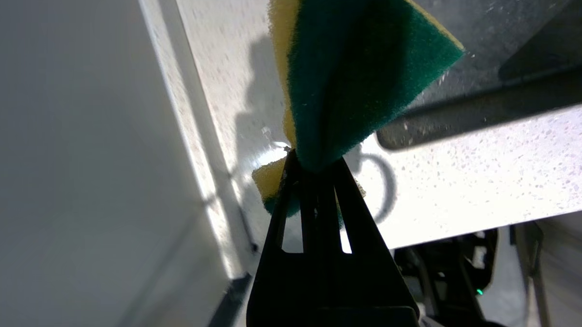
Query: closer one? the spot at pixel (167, 182) / the spot at pixel (145, 311)
Tell me briefly.
Result: It looks like the spot at pixel (145, 311) is nearer.
Query: Estimate the camera's range to the spot at pixel (86, 14). Tell me briefly.
Result: Its depth is about 208 mm.
Query: What's the distance from my viewpoint to the spot at pixel (4, 12)? Tell me briefly.
Result: Depth: 154 mm.
Query: I'd like the distance from the camera to the spot at pixel (559, 120). Tell me briefly.
Result: About 301 mm.
Query: How far apart are the spot at pixel (145, 311) and the spot at pixel (167, 182) in real space, point to point? Tell me briefly.
Result: The distance is about 97 mm.
Query: Of the two, the spot at pixel (231, 55) and the spot at pixel (82, 209), which is closest to the camera? Tell me briefly.
Result: The nearer one is the spot at pixel (82, 209).
Query: Measure the straight-line distance from the spot at pixel (231, 55) to the spot at pixel (559, 120). Tell me briefly.
Result: It's about 325 mm.
